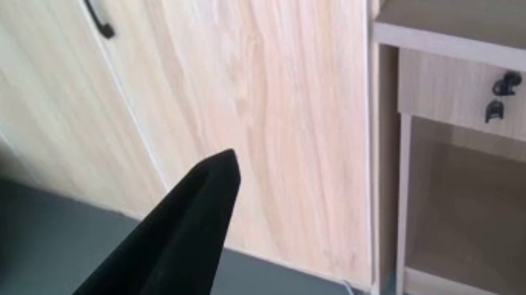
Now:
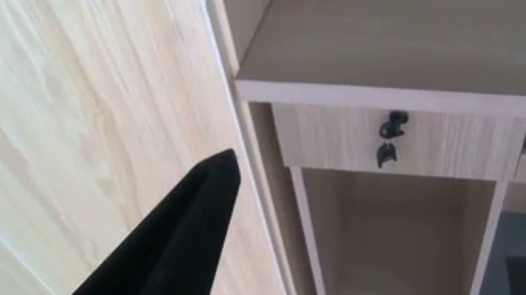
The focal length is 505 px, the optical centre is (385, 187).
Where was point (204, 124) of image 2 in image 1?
[338, 61]
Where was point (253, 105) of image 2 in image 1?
[383, 47]
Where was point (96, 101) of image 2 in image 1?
[253, 25]
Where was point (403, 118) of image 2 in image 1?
[516, 79]
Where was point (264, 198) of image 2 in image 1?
[372, 139]
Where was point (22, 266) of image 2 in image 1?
[153, 171]
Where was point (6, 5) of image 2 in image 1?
out of view
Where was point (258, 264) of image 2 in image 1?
[353, 204]
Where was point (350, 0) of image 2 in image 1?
out of view
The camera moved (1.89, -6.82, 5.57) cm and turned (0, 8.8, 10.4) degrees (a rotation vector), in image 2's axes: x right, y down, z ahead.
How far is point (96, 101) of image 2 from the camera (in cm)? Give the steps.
Match in image 1: (253, 25)
Lens distortion: small
Corrected for the turn = (253, 25) rotated by (0, -8.8, -10.4) degrees = (137, 51)
Parallax in y = 51 - 101 = -50 px
Pixels from centre = 51 - 187 = -136 px
Depth = (focal length * move down - pixels from centre * move ahead) / parallax = (505 * (-6.82) - (-136) * 5.57) / (-50) = (-3444.1 - (-757.52)) / (-50) = -2686.58 / (-50) = 53.7 cm
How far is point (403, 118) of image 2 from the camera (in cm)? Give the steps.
Match in image 1: (516, 79)
Lens distortion: small
Corrected for the turn = (516, 79) rotated by (0, -8.8, -10.4) degrees = (415, 67)
Parallax in y = 67 - 118 = -51 px
Pixels from centre = 67 - 187 = -120 px
Depth = (focal length * move down - pixels from centre * move ahead) / parallax = (505 * (-6.82) - (-120) * 5.57) / (-51) = (-3444.1 - (-668.4)) / (-51) = -2775.7 / (-51) = 54.4 cm
